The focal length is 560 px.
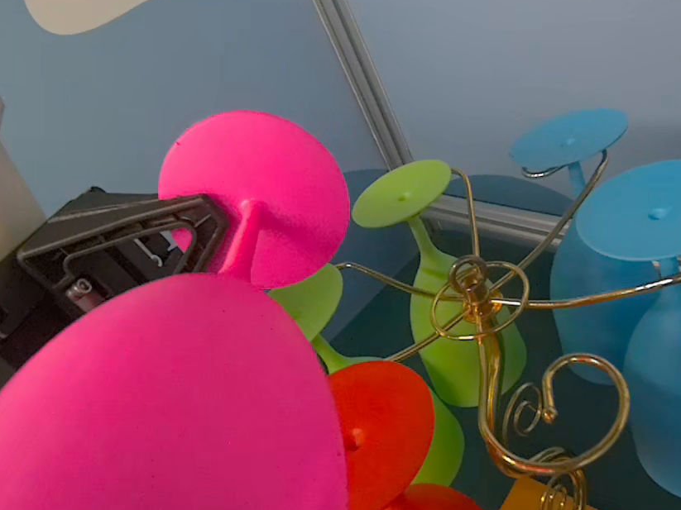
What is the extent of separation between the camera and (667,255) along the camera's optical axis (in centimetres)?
22.3

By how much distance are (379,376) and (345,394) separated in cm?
1.7

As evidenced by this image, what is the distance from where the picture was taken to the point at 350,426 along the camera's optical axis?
0.800ft

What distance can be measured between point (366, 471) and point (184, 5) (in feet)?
2.250

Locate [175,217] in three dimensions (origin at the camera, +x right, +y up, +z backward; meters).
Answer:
(-0.062, 0.014, -0.229)

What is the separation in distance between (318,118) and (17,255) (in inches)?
26.78

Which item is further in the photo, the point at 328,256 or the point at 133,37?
the point at 133,37

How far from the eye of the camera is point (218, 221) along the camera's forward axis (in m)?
0.228

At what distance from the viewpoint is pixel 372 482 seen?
216 millimetres

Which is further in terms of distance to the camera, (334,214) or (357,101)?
(357,101)

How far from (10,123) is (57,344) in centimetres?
67.6

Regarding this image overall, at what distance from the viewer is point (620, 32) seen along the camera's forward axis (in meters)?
0.516

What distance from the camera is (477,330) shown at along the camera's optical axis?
0.952ft

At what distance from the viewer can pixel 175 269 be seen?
248mm

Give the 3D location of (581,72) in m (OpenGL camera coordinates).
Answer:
(0.265, 0.188, -0.577)

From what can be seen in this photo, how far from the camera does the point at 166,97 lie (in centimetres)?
76.4

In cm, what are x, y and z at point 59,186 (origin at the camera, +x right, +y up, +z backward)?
(-32.9, 7.8, -72.4)

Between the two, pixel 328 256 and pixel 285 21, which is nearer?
pixel 328 256

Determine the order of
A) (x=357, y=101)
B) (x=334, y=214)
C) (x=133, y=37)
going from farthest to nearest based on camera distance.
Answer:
(x=357, y=101), (x=133, y=37), (x=334, y=214)

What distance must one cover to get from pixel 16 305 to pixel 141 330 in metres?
0.151

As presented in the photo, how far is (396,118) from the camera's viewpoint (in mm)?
902

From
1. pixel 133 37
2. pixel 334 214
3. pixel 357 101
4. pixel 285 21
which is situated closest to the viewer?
pixel 334 214

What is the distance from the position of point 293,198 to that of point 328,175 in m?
0.016
